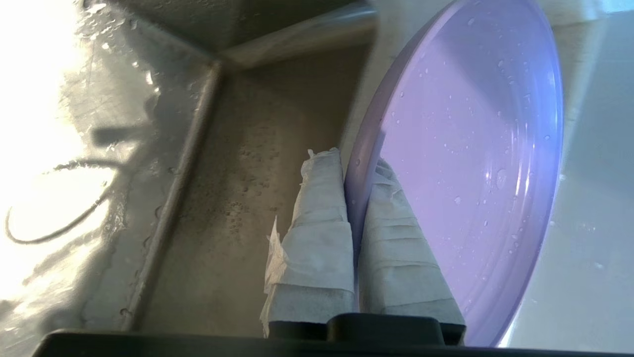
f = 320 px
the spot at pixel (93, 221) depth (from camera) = 294 millimeters.
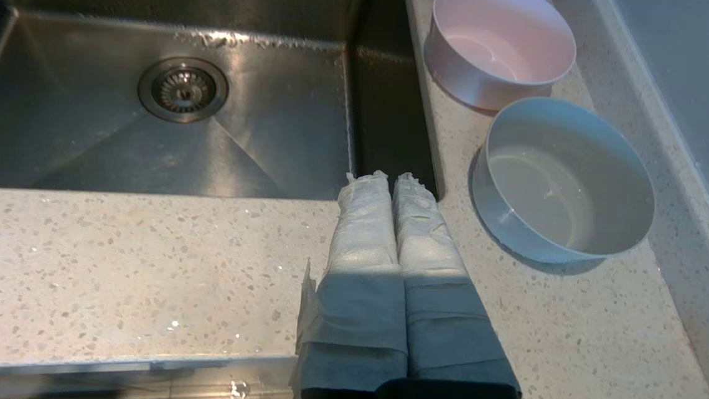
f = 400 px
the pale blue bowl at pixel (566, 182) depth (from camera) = 309 millimeters.
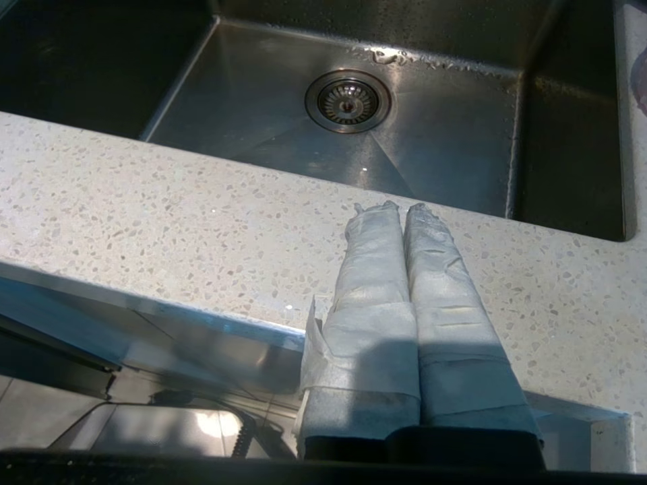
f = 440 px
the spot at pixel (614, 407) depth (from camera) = 201 millimeters.
